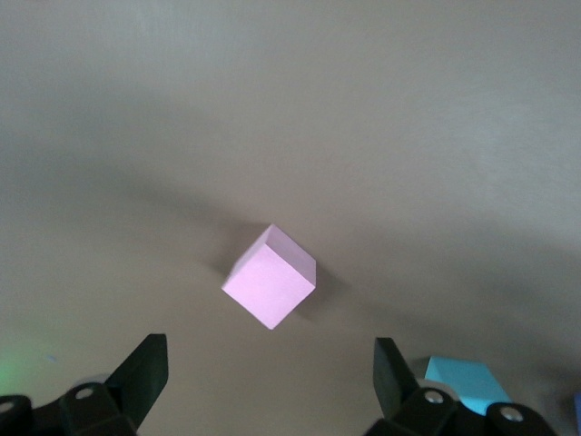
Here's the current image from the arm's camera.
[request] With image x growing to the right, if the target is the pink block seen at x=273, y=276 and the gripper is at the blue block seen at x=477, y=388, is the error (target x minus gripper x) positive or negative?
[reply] Negative.
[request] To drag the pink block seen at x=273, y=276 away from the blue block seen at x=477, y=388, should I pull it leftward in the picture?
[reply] Yes.
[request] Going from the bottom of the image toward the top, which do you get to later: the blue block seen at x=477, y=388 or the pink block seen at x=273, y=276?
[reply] The pink block.
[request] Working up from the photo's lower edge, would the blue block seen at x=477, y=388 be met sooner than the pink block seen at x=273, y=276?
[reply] Yes.
